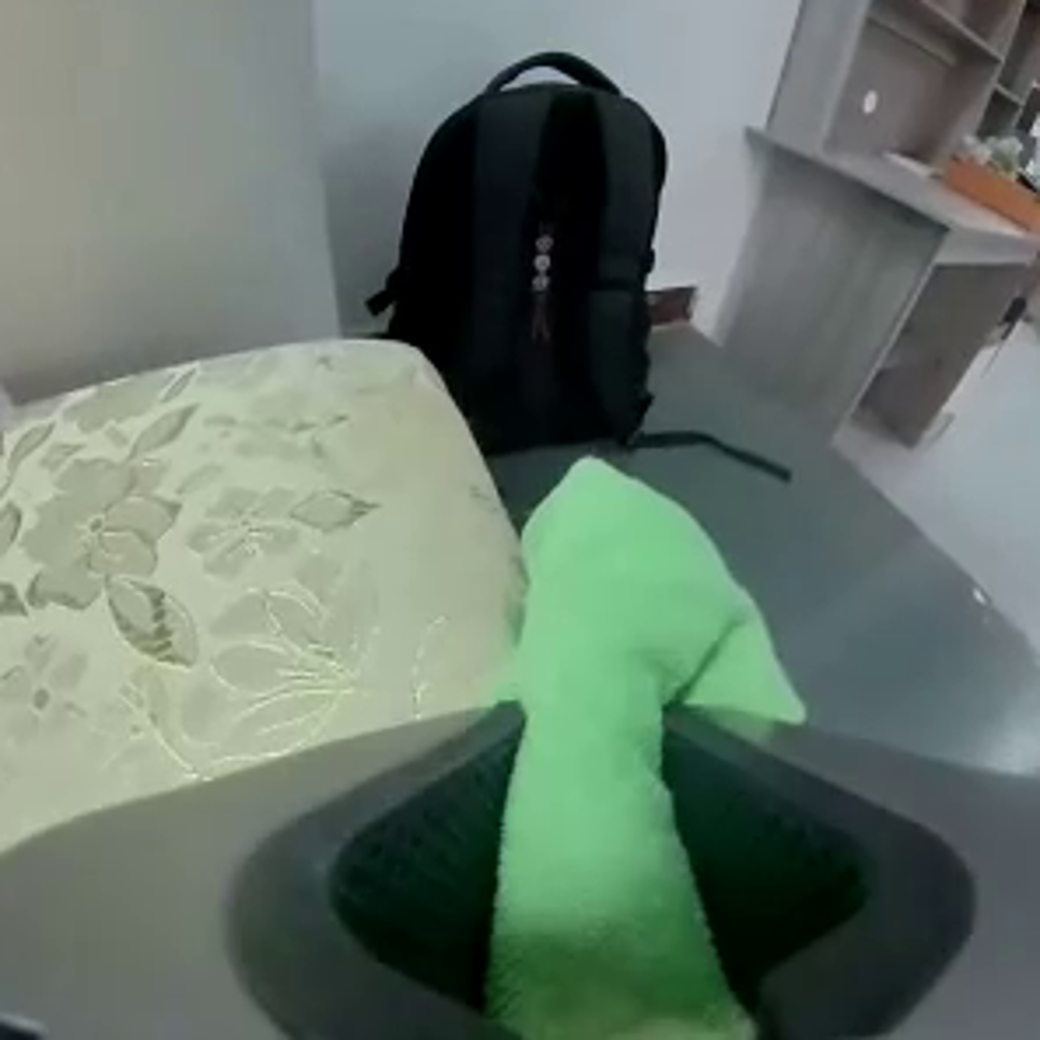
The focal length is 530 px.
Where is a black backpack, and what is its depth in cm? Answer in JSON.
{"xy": [527, 243], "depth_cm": 56.7}
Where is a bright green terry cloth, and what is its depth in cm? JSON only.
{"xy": [604, 866], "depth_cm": 8.8}
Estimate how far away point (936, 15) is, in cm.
73.1
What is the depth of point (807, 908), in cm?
6.2
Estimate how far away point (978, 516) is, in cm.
126.9
